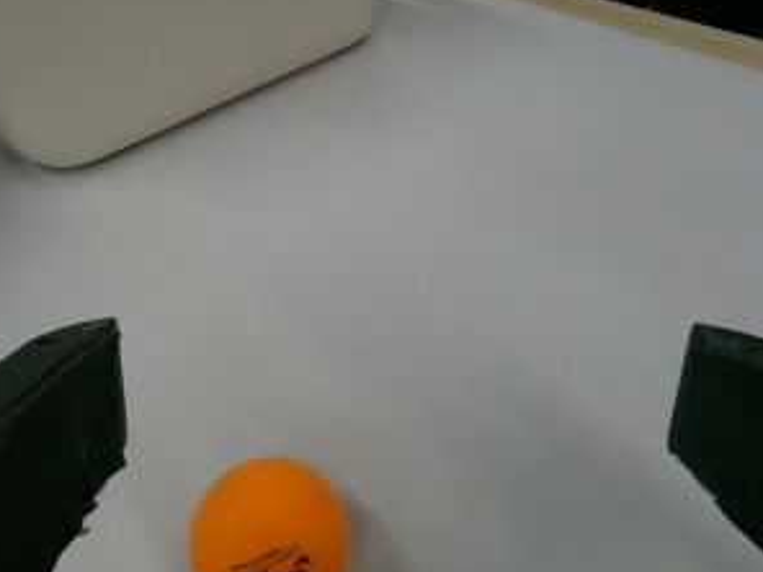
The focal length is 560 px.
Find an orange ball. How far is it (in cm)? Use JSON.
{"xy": [269, 526], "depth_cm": 12.8}
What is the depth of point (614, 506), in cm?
16.1
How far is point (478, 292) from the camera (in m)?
0.221
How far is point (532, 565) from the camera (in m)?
0.152
